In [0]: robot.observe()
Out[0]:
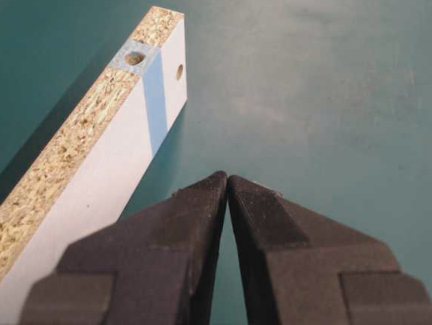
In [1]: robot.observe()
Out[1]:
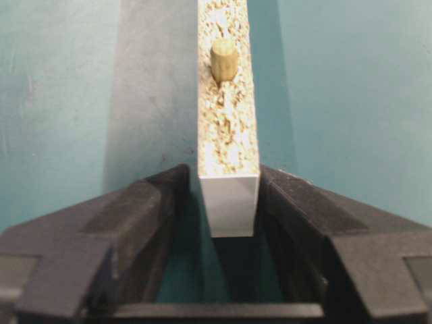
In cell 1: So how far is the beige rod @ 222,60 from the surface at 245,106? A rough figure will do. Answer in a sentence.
The direct distance between the beige rod @ 222,60 and the surface at 245,106 works out to 12 millimetres.
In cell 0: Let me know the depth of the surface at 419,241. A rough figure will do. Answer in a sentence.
The surface at 419,241 has a depth from the camera of 199 millimetres.
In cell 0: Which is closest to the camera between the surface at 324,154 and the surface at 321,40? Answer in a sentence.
The surface at 324,154 and the surface at 321,40 differ in depth, and the closer of them is the surface at 324,154.
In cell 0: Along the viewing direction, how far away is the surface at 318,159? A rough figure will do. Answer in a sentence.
Along the camera's viewing axis, the surface at 318,159 is 221 millimetres out.
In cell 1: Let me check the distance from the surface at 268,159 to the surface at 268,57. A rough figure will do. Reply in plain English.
Straight-line distance, the surface at 268,159 to the surface at 268,57: 45 millimetres.
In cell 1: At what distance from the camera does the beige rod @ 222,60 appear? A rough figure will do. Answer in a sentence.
The beige rod @ 222,60 lies at roughly 104 millimetres from the camera.
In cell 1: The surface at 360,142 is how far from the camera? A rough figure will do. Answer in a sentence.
The distance from the camera to the surface at 360,142 is 157 millimetres.
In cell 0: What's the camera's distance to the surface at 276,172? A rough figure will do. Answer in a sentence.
The distance between the lens and the surface at 276,172 is 217 millimetres.
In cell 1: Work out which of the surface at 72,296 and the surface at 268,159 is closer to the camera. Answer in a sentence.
Comparing the surface at 72,296 with the surface at 268,159, the nearer to the camera is the surface at 72,296.
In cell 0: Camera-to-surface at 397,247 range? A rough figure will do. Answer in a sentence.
The surface at 397,247 has a depth from the camera of 197 millimetres.
